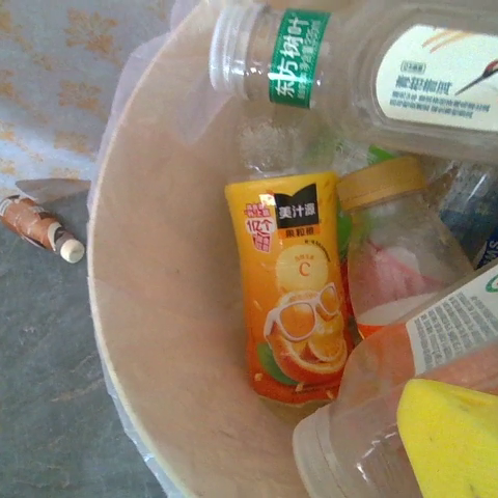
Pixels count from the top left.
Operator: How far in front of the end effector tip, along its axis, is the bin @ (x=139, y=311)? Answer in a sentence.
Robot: The remaining forward travel before the fingers are even with the bin @ (x=139, y=311) is 0.08 metres.
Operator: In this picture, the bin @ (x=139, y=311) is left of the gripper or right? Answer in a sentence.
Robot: In the photo, the bin @ (x=139, y=311) is found to the left of the gripper.
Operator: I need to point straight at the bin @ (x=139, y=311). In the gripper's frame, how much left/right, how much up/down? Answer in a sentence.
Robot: Aligning the claw with the bin @ (x=139, y=311) in the tool frame takes 0.03 metres to the left and 0.04 metres down.
